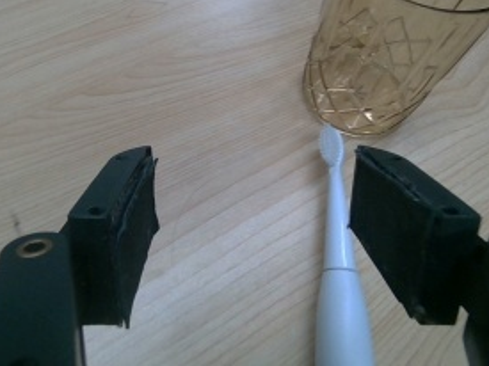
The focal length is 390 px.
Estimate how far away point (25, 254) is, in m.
0.067
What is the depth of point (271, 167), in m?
0.226
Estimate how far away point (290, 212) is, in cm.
21.3
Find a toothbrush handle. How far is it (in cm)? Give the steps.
Position in the image: (342, 338)
Opposite edges: (317, 317), (367, 317)
Size in the image = 367 − 317 = 50 px
True size ≈ 2.1 cm
Distance from the camera = focal length × true size / size in the image = 390 × 2.1 / 50 = 16.4 cm
